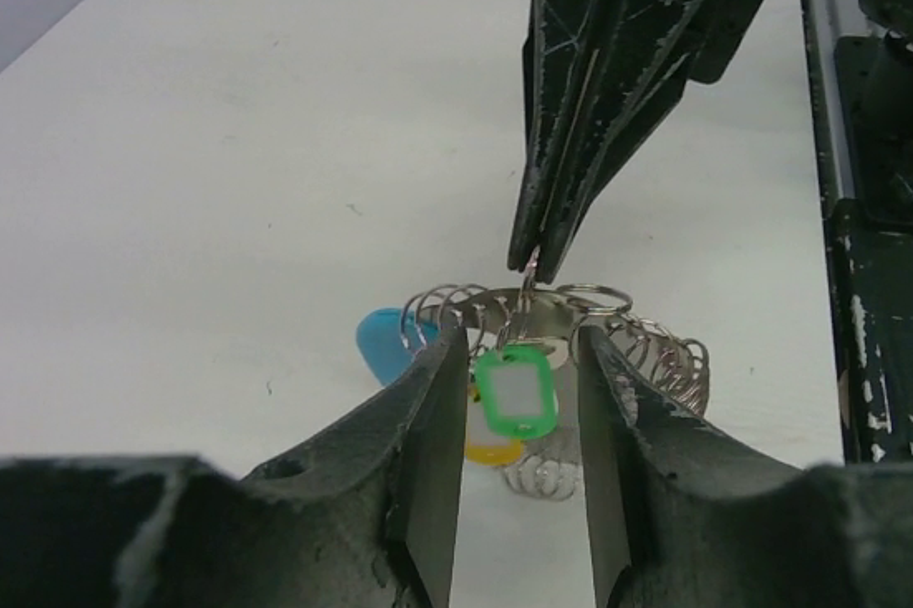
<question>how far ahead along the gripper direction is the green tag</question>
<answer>about 0.8 cm</answer>
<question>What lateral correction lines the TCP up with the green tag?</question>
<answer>0.2 cm to the left</answer>
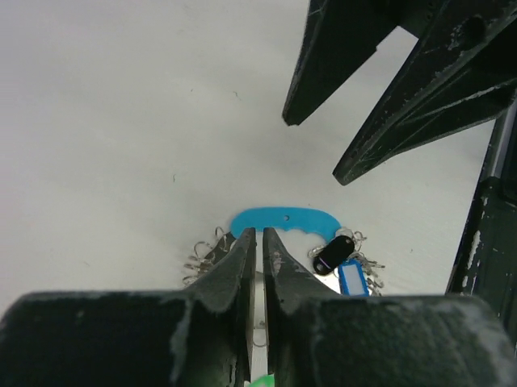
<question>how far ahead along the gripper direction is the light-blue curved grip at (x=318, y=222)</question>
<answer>about 11.0 cm</answer>
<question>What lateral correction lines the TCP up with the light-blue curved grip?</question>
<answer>6.2 cm to the right</answer>
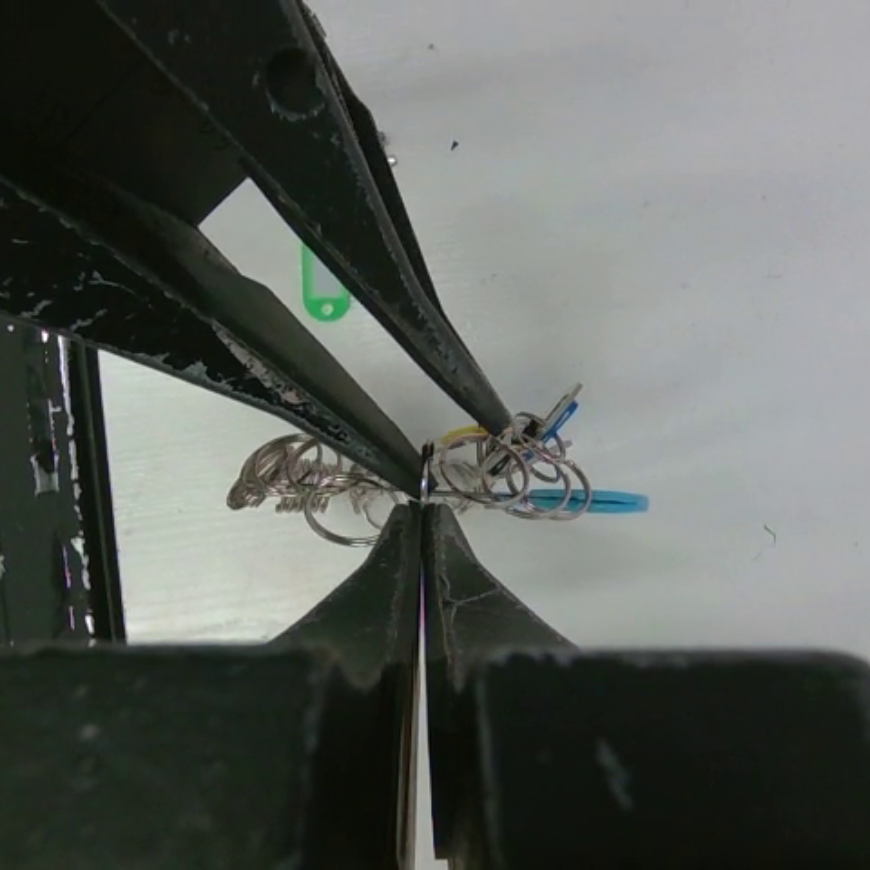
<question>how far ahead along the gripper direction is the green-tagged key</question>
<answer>about 17.9 cm</answer>
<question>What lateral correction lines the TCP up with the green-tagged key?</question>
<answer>4.7 cm to the left</answer>
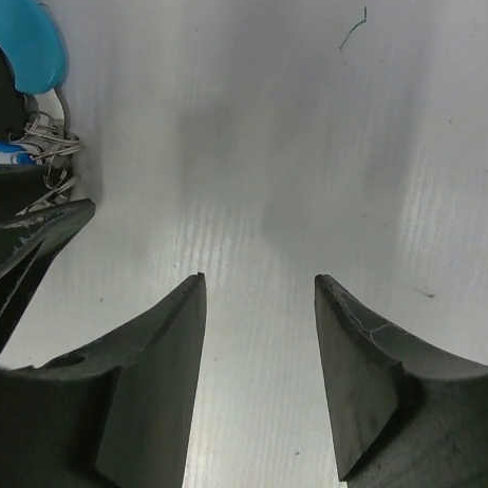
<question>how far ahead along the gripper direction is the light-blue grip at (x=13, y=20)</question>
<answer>about 10.2 cm</answer>
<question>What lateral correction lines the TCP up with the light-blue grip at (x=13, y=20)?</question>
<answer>10.6 cm to the left</answer>
